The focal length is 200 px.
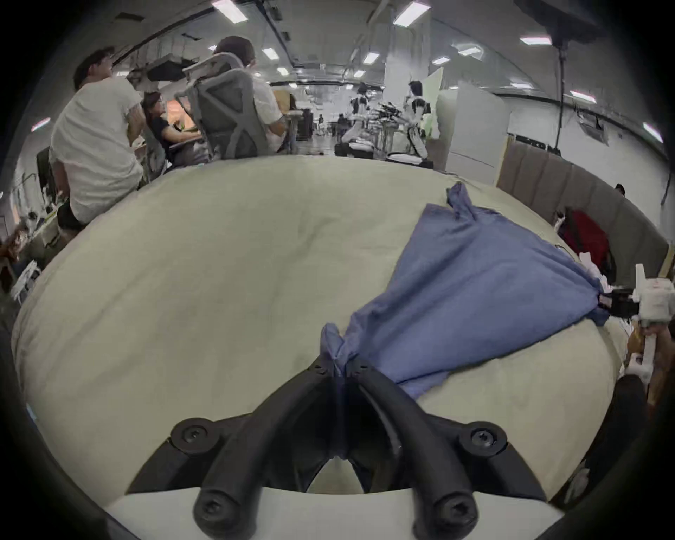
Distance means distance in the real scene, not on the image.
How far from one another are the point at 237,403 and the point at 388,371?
0.105 metres

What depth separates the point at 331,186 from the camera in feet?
1.452

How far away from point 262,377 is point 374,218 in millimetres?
277

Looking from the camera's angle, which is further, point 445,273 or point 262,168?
point 262,168

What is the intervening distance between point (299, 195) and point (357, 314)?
302 mm

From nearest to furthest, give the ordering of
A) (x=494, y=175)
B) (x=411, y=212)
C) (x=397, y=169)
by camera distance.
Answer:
(x=411, y=212) < (x=397, y=169) < (x=494, y=175)

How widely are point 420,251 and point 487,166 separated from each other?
3.533 metres

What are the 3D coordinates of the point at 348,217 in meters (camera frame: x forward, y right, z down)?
(0.309, 0.016, -0.084)

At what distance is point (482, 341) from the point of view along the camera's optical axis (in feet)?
0.476

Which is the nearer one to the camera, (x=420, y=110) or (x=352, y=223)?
(x=352, y=223)

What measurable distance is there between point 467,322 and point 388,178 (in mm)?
526

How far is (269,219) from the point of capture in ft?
0.944

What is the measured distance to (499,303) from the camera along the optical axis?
174mm

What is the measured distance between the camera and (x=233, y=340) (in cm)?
13.5

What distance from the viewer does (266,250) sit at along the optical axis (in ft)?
0.744

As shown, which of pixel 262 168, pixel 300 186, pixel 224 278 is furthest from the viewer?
pixel 262 168

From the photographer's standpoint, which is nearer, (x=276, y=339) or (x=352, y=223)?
(x=276, y=339)

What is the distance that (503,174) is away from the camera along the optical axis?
859 millimetres

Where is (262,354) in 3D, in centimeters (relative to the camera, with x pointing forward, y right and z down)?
(13.0, -5.4, 6.0)

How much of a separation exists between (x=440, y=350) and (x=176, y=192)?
0.680 meters

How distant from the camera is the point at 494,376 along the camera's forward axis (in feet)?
0.409

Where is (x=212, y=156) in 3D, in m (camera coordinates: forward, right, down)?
(0.849, -0.694, -0.631)

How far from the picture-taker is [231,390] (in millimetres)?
105
